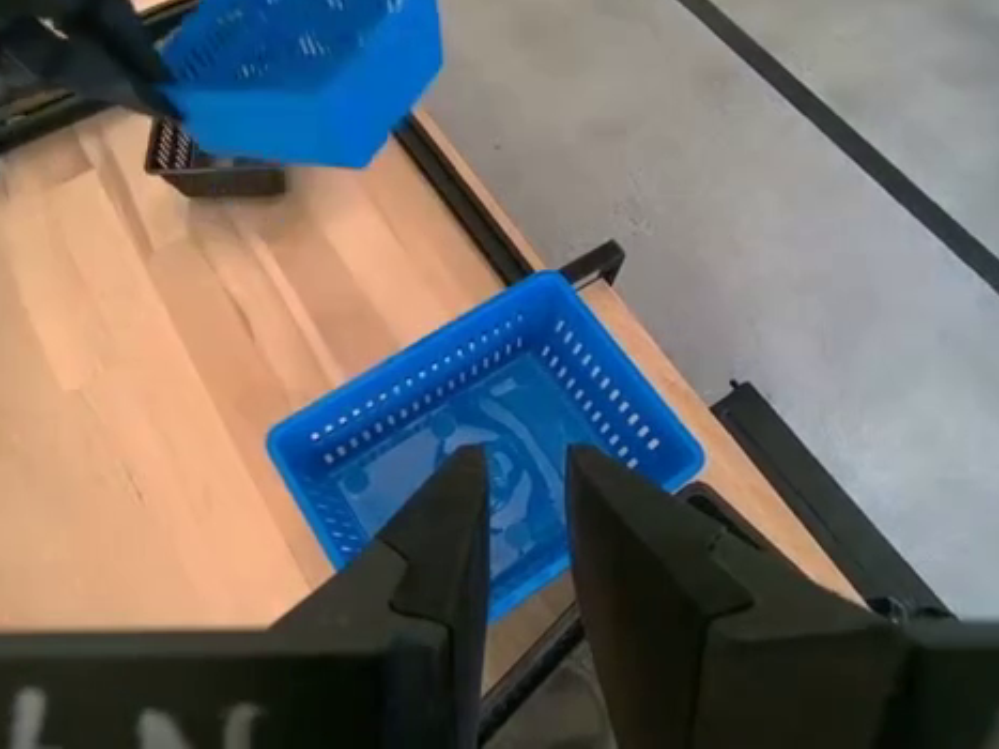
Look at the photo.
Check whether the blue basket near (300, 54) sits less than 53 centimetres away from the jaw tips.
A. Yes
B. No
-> A
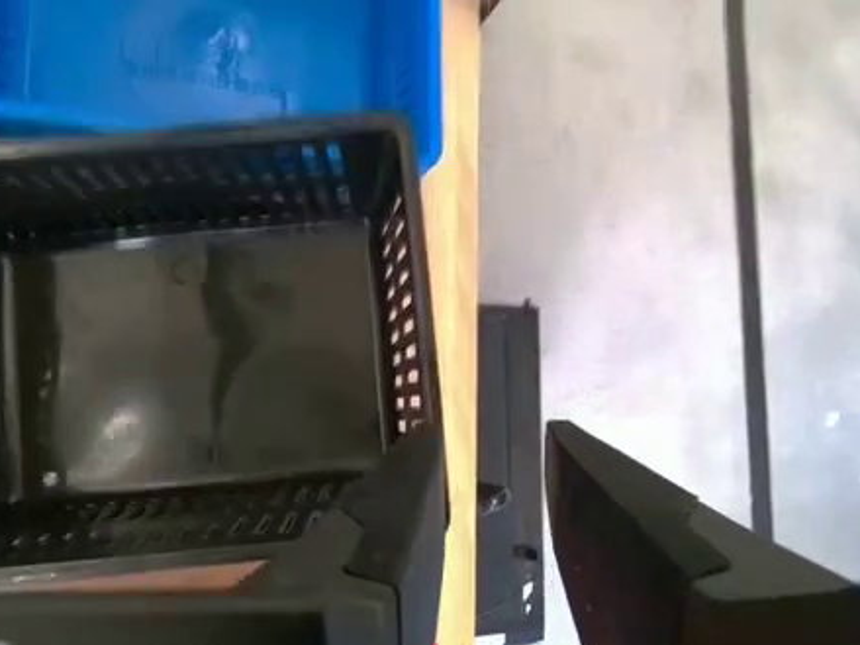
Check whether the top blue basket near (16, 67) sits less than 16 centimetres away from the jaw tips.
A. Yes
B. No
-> B
